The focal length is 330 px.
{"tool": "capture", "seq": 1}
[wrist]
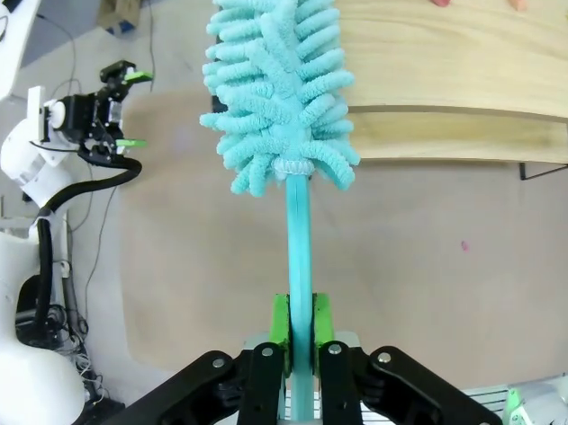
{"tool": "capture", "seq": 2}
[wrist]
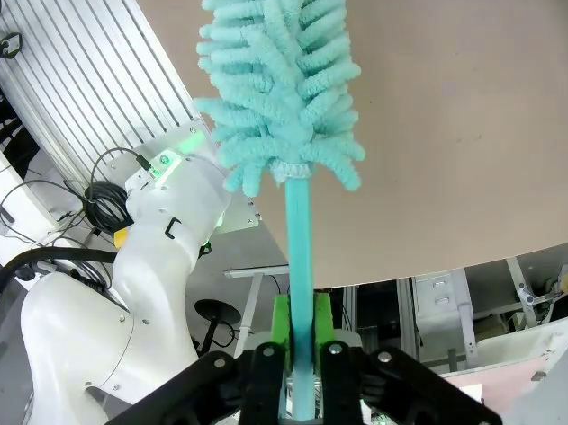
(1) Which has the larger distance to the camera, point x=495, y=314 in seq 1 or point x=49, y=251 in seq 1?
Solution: point x=495, y=314 in seq 1
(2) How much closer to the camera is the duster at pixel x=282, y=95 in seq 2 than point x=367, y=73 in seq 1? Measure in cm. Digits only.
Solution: 9.1
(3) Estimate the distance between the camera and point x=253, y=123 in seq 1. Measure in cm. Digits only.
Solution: 11.8
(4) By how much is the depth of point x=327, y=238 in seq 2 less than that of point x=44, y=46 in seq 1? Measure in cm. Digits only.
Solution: 146.1
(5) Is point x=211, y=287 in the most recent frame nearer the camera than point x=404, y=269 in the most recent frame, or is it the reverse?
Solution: point x=404, y=269 in the most recent frame
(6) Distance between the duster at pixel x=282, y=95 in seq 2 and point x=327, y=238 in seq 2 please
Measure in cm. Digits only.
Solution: 34.8
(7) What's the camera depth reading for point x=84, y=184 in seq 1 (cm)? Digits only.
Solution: 50.6
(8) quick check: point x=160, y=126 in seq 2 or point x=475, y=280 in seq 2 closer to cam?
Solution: point x=160, y=126 in seq 2
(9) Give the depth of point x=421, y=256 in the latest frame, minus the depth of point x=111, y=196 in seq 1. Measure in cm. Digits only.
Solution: -125.1
